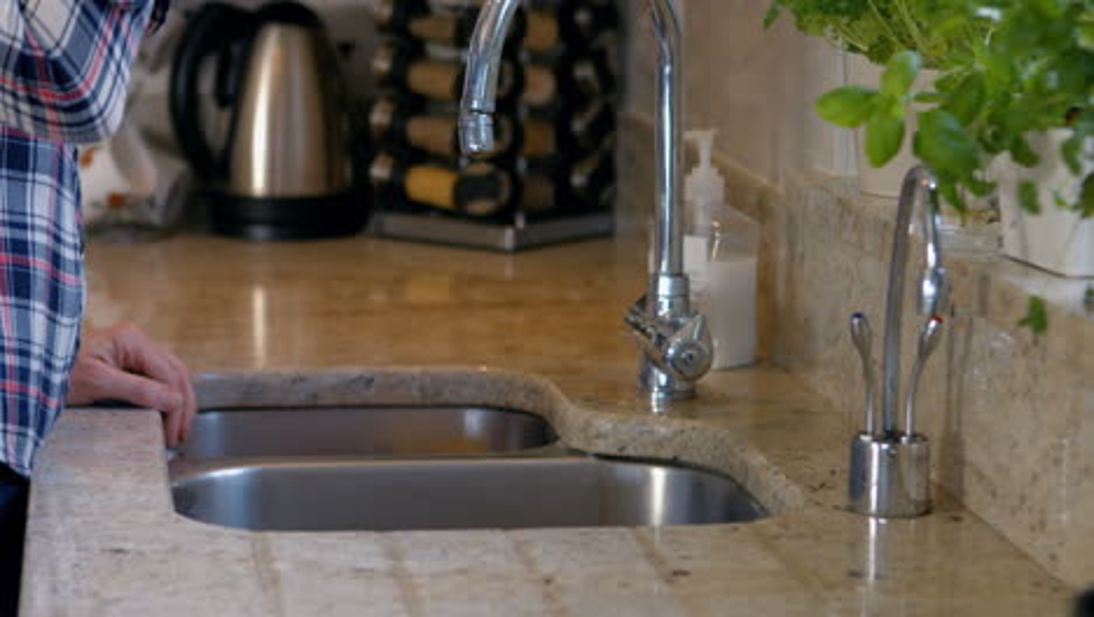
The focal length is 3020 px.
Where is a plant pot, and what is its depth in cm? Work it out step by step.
Position in the image: (905, 155)
Opposite edges: (875, 64), (887, 195)
Size in pixels = sqrt((887 - 875)**2 + (195 - 64)**2) = 132 px
Real size ~ 9.7 cm
Depth = focal length * real size / size in pixels = 3020 * 9.7 / 132 = 221.9 cm
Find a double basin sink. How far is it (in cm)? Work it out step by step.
Position in the image: (426, 473)
Opposite edges: (169, 463), (763, 510)
Size in pixels = sqrt((763 - 169)**2 + (510 - 463)**2) = 596 px
Real size ~ 46.1 cm
Depth = focal length * real size / size in pixels = 3020 * 46.1 / 596 = 233.6 cm
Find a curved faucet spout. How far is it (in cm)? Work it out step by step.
Position in the image: (896, 281)
Opposite edges: (889, 433), (926, 169)
Size in pixels = sqrt((926 - 889)**2 + (433 - 169)**2) = 267 px
Real size ~ 16.3 cm
Depth = focal length * real size / size in pixels = 3020 * 16.3 / 267 = 184.4 cm
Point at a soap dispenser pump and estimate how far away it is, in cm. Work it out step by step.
Position in the image: (721, 260)
Opposite edges: (700, 132), (737, 365)
Size in pixels = sqrt((737 - 700)**2 + (365 - 132)**2) = 236 px
Real size ~ 18.9 cm
Depth = focal length * real size / size in pixels = 3020 * 18.9 / 236 = 241.9 cm
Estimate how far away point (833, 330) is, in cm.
230.7
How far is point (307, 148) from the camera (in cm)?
325.3
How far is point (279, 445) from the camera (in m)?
2.496
